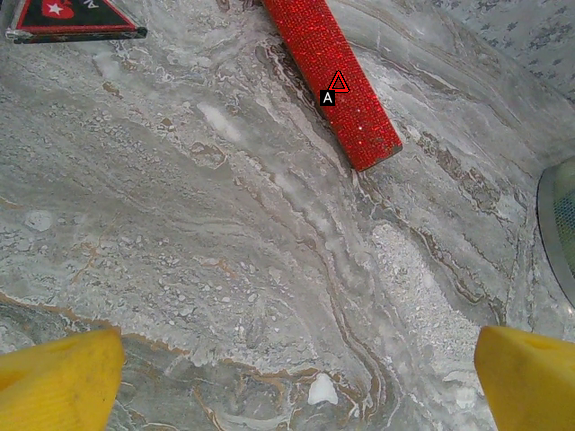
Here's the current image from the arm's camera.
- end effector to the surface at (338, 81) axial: 19.3 centimetres
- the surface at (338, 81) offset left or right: right by 2.9 centimetres
